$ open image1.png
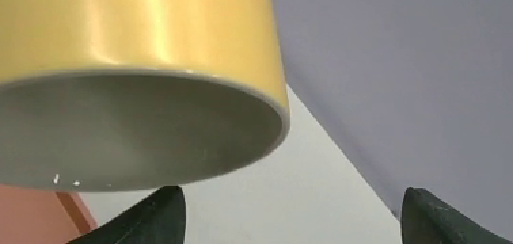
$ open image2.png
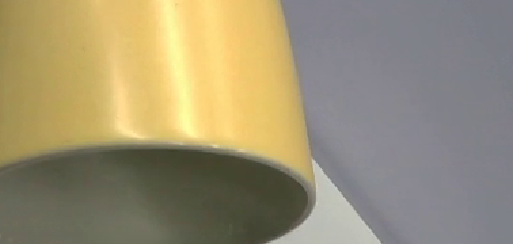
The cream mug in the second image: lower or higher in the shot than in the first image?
lower
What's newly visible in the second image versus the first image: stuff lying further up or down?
up
